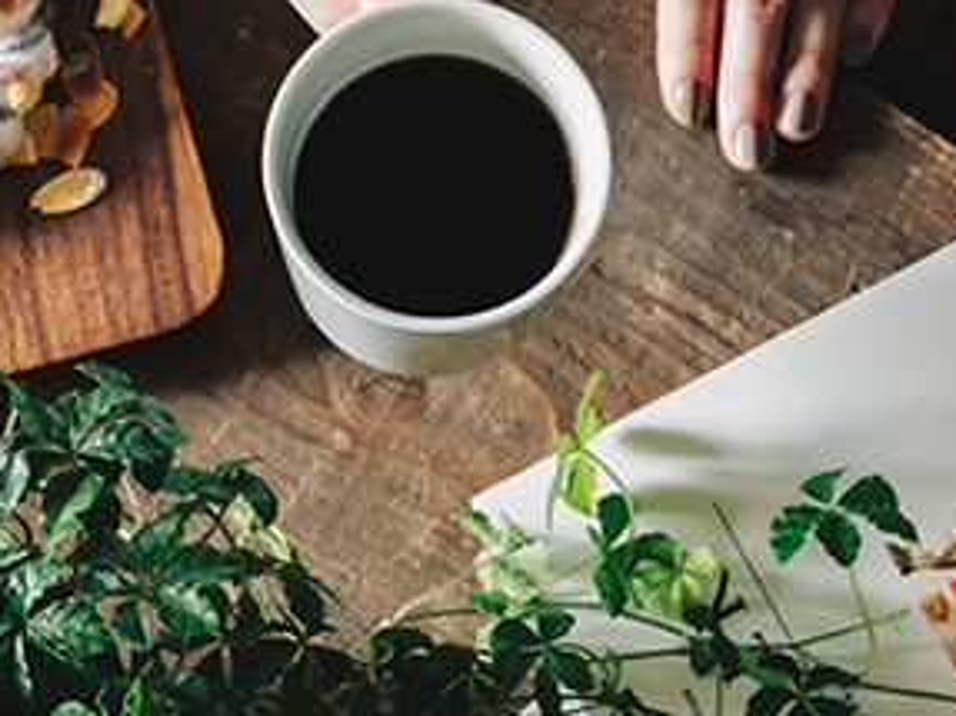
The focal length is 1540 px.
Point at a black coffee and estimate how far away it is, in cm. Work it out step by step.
Location: (434, 188)
Edges: (298, 181), (571, 191)
Span in the image = sqrt((571 - 298)**2 + (191 - 181)**2) = 273 px
True span ~ 7.0 cm
Distance = focal length * true span / span in the image = 1540 * 7.0 / 273 = 39.5 cm
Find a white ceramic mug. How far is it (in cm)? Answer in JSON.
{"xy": [431, 41], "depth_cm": 38.2}
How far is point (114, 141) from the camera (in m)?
0.44
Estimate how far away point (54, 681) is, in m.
0.31
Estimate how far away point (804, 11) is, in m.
0.48
